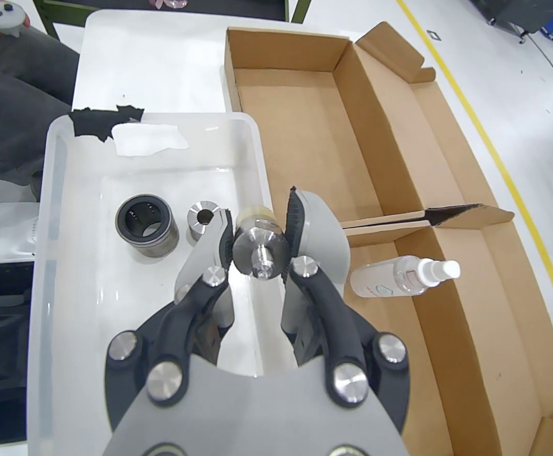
> Quick one: depth of the bin located at (41, 311)? In inches, please. Round it. Digits only.
7
> camera to the box located at (464, 363) distance pls
In inches, please. Round it. Digits only.
11
> Checking: how far is the spot at (74, 70) from my camera right now? In inches, please. Round it. Digits only.
18
> In three-dimensional space, how far apart are the box located at (464, 363) and the bottle located at (401, 276)? In inches, please. Round it. Digits only.
6
> Report the point-to-point distance between the spot at (74, 70) and the spot at (329, 360). In inches, please. Round it. Digits only.
27
> Check whether the distance from the camera to the bottle located at (401, 276) is below 4 inches. Answer yes or no.
No.
> From the camera, how far is the spot at (425, 443)? In inches, please. Round it. Digits only.
12
